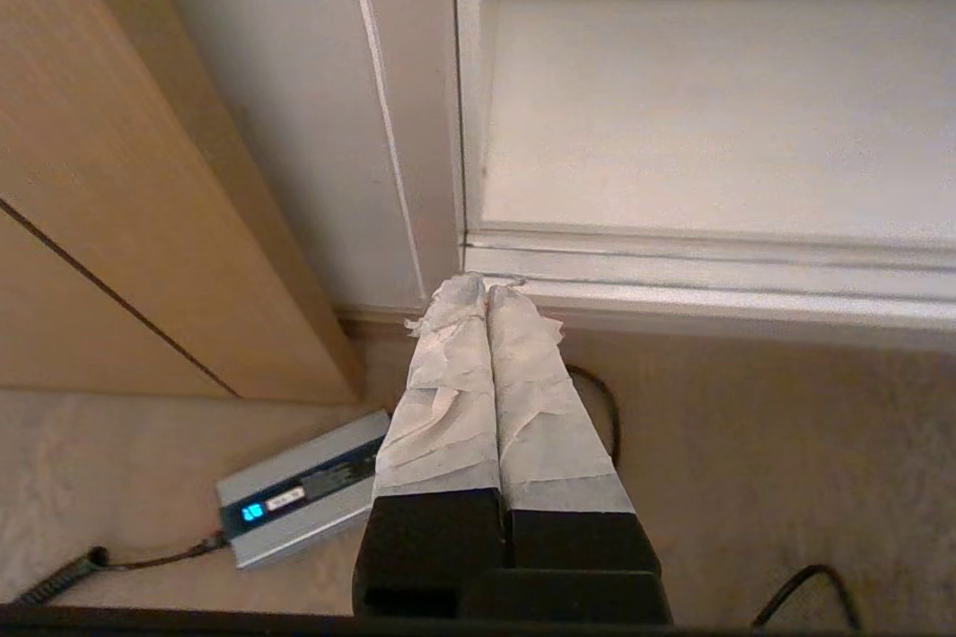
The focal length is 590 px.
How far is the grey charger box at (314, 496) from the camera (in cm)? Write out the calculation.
Physical span ≈ 10.3 cm
Opposite edges: (293, 448), (331, 534)
Span in the image = √((331 - 293)² + (534 - 448)²) = 94 px
Depth = focal length · physical span / span in the image = 590 · 10.3 / 94 = 64.6 cm
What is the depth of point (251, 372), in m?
0.632
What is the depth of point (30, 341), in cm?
59.6
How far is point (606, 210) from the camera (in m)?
0.725
